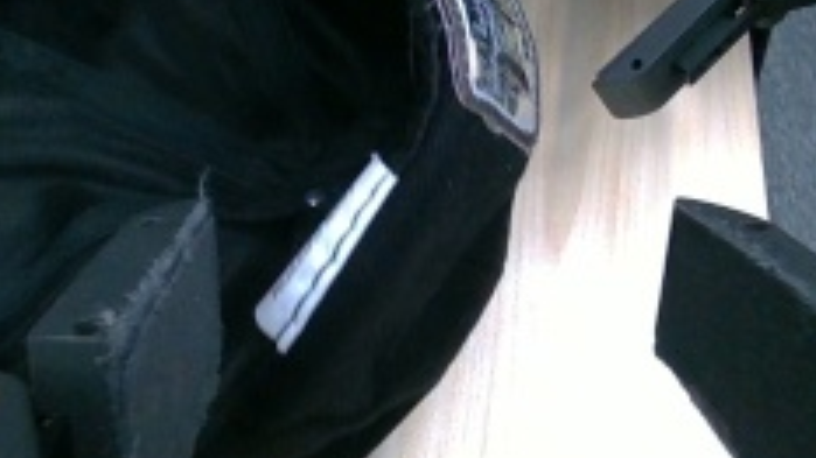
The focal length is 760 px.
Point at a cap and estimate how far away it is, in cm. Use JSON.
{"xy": [138, 117], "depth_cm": 23.9}
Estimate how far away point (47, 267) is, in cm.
21.8
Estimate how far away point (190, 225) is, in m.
0.090
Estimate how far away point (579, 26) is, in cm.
28.4
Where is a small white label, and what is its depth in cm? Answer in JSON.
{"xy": [327, 253], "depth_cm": 12.4}
